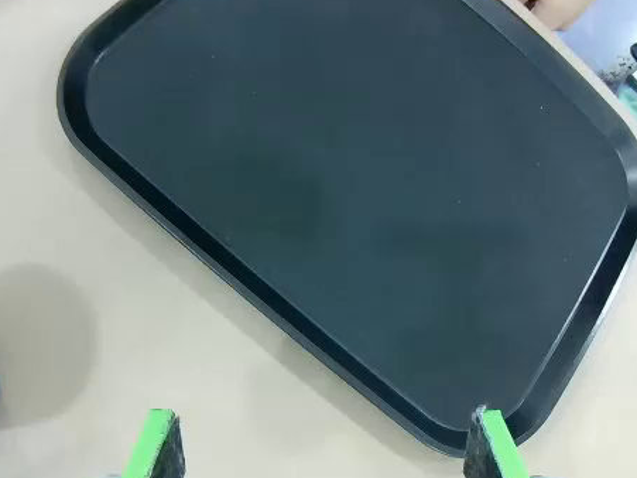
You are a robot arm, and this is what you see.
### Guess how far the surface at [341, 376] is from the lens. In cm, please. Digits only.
24.4

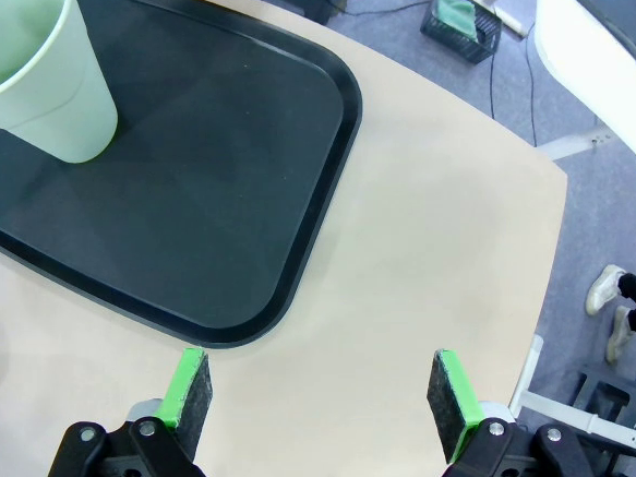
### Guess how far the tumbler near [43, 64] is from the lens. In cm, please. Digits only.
13.5

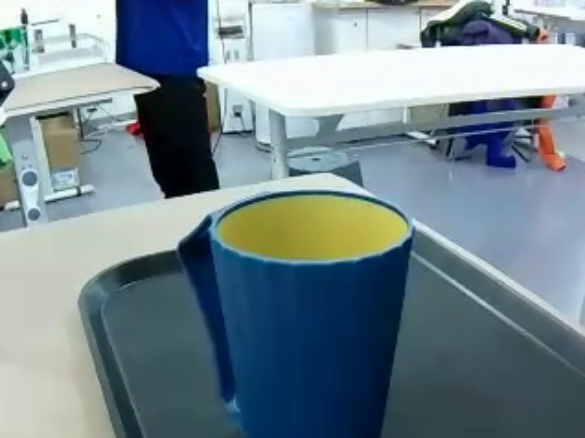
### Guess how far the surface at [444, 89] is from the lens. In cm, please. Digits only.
115.8

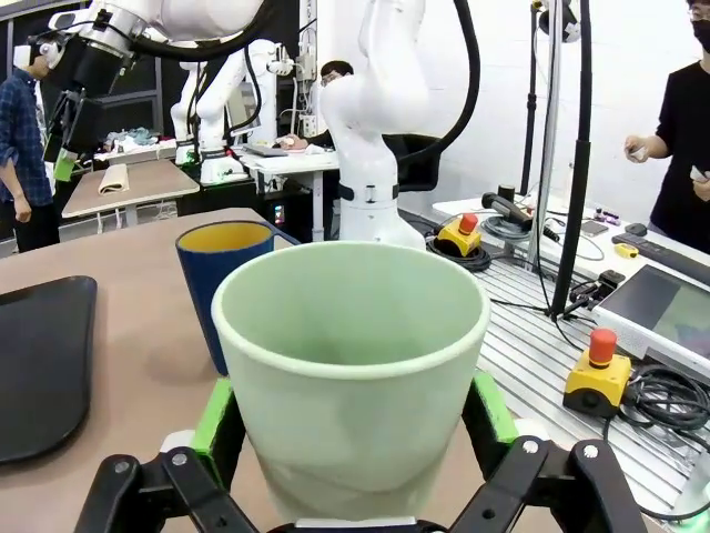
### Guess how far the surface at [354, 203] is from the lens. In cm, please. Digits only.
74.0

